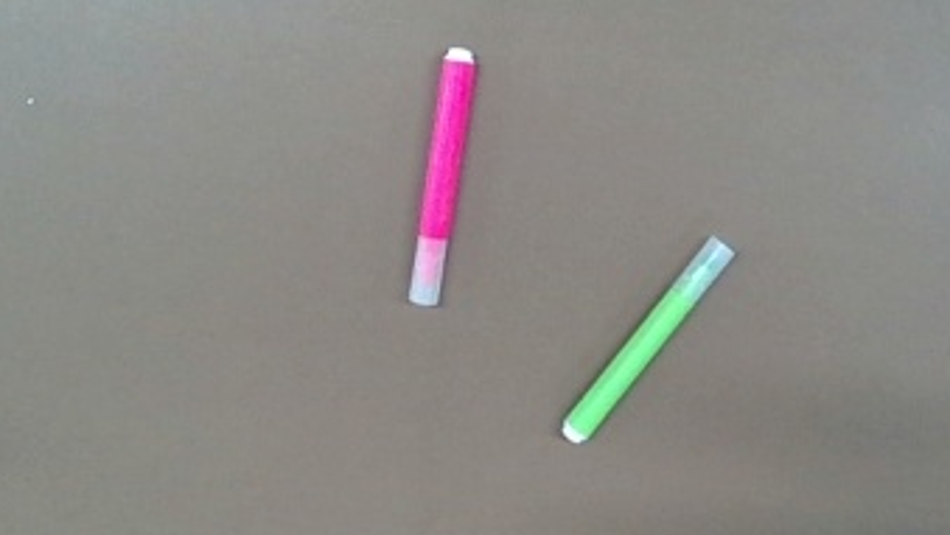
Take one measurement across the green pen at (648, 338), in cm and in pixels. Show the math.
Real span ≈ 13.3 cm
Edges: (568, 439), (724, 244)
Span in the image = √((724 - 568)² + (439 - 244)²) = 250 px
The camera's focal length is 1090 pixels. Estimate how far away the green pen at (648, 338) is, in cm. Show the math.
Distance from the camera = focal length · real span / span in the image = 1090 · 13.3 / 250 = 58.0 cm
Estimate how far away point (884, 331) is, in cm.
58.2
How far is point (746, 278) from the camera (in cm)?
57.7
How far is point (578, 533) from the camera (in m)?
0.603
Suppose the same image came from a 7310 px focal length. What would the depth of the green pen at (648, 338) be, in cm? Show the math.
Distance from the camera = focal length · real span / span in the image = 7310 · 13.3 / 250 = 388.9 cm
